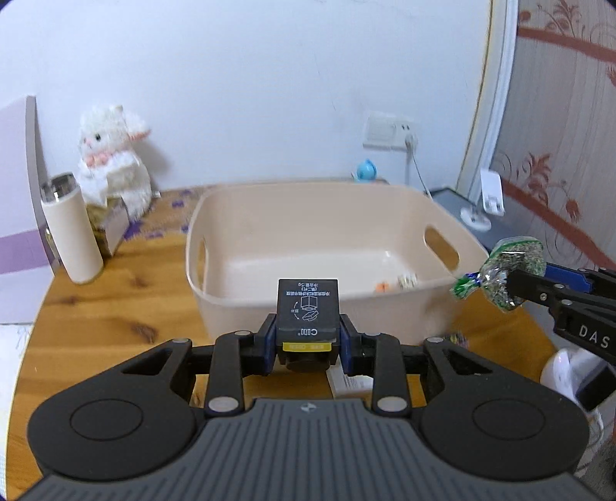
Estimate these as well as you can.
What's the z-distance of the surface at <168, 117> from the camera? (in cm)
Answer: Roughly 49.9 centimeters
Camera distance of the surface at <217, 80>? (in cm)
Answer: Roughly 48.8 centimeters
What depth does the camera see the surface at <340, 347> at? (in cm)
Answer: Roughly 12.4 centimeters
Depth-wise, how much farther is the surface at <203, 59> than the surface at <213, 245>? (in cm)
Answer: Roughly 10.6 centimeters
I want to know how far the surface at <102, 125> is from the camera. (in cm)
Answer: Roughly 37.4 centimeters
need distance the surface at <217, 80> to the surface at <168, 117>
(in cm)
Answer: Roughly 12.8 centimeters
So how far away from us is the surface at <498, 199> in this picture? (in cm)
Answer: Roughly 60.5 centimeters
Distance between the surface at <203, 59> and the surface at <498, 199> please
(in cm)
Answer: Roughly 75.0 centimeters
